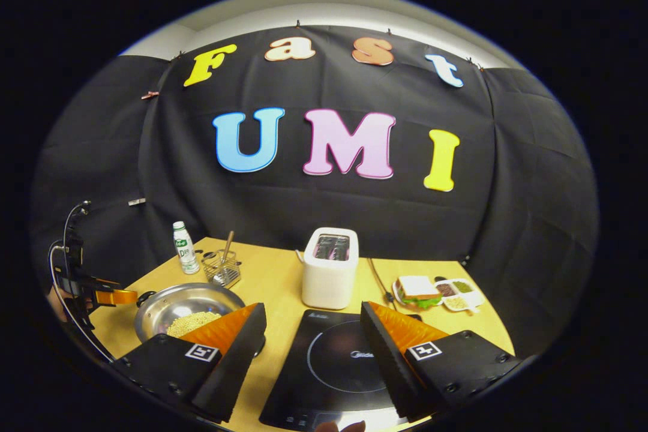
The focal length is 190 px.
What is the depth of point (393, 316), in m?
0.11
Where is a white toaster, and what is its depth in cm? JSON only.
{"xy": [332, 255], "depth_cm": 45.0}
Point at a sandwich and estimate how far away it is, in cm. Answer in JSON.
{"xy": [417, 291], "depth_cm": 43.2}
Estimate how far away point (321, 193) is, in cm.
80.0
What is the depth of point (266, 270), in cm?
63.4
